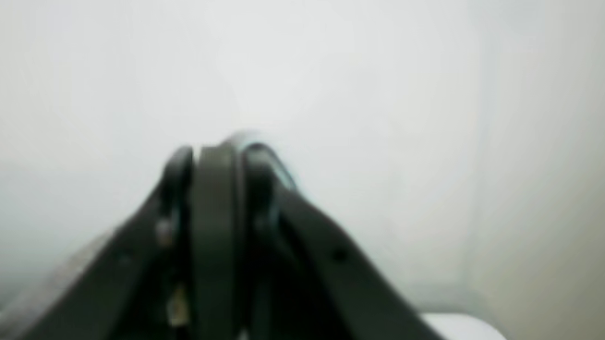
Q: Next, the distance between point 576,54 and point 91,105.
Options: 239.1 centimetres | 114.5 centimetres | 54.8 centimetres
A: 54.8 centimetres
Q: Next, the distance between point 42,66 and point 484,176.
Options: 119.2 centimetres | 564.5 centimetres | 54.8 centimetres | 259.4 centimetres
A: 54.8 centimetres
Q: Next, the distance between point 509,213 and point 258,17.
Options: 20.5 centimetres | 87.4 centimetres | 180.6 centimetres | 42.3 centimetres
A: 42.3 centimetres
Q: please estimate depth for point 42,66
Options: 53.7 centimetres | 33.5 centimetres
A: 53.7 centimetres
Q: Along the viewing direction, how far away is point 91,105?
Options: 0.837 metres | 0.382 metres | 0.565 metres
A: 0.565 metres
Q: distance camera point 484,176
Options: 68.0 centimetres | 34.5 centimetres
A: 68.0 centimetres
